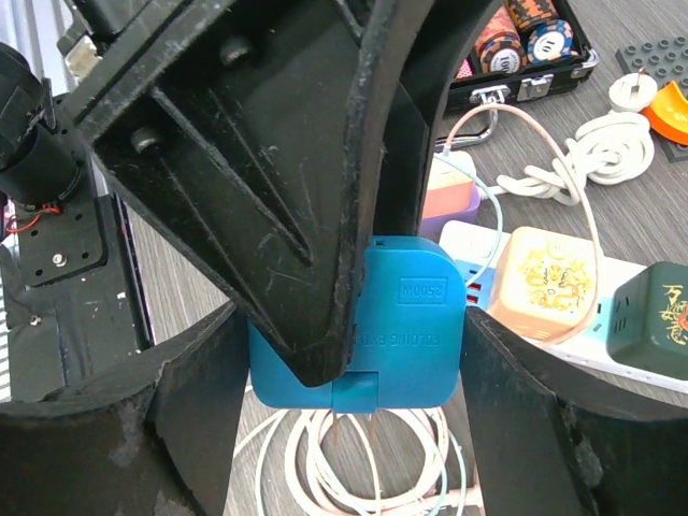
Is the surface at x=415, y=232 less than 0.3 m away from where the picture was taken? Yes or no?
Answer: yes
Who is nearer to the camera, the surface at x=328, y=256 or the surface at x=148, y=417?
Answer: surface at x=148, y=417
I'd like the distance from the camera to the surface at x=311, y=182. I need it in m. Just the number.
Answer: 0.09
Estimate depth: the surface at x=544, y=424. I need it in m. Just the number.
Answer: 0.07
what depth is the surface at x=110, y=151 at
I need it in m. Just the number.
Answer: 0.09
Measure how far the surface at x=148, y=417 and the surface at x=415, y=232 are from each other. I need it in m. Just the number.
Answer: 0.10
